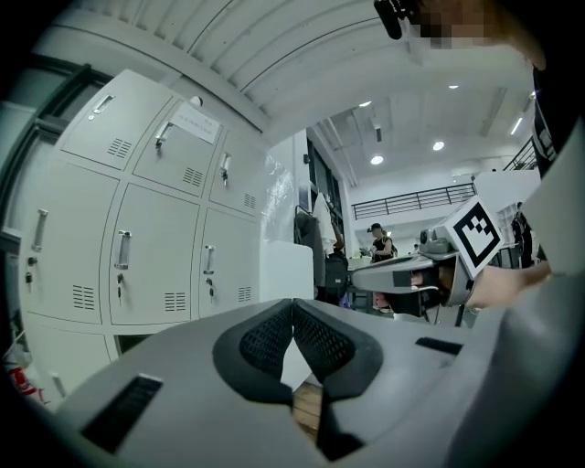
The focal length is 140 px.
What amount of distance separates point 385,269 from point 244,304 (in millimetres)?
619

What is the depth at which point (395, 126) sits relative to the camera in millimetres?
3681

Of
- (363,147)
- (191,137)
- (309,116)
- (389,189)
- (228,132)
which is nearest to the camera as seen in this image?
(191,137)

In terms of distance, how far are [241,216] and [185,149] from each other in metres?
0.386

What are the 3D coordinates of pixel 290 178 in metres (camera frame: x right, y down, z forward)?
(-0.024, -0.501, 1.244)

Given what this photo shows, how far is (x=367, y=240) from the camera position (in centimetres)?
641.9

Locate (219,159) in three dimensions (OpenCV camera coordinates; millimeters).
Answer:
(-343, -343, 564)

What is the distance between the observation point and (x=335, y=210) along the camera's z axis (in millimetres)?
5275

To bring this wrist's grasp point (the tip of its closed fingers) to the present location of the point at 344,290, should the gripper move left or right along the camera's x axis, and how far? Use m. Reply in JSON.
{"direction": "right", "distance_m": 0.535}

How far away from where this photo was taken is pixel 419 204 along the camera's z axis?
513.6 cm

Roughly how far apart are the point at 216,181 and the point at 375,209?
737.5cm

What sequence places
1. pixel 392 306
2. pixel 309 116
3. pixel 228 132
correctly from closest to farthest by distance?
pixel 392 306
pixel 228 132
pixel 309 116

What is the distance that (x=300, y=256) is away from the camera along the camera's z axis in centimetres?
93.2

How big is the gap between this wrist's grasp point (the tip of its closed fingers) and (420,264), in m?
0.130

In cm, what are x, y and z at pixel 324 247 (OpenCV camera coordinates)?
(32.8, 15.9, 142.6)

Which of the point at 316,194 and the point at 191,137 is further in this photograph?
the point at 316,194

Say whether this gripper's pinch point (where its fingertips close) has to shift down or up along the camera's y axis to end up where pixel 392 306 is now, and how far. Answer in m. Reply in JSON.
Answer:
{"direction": "down", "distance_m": 0.058}

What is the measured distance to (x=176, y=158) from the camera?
398 mm

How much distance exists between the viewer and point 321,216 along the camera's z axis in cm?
154.6

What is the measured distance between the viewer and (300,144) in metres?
2.578

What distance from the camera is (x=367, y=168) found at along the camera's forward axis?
20.158 ft

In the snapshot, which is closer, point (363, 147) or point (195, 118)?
point (195, 118)

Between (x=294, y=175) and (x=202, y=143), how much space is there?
5.898 ft

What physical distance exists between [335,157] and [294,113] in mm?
4708

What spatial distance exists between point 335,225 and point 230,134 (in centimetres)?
134.0

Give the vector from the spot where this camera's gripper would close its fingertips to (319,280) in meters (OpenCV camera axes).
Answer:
(0.248, 0.409, 1.165)

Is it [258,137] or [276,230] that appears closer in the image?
[276,230]
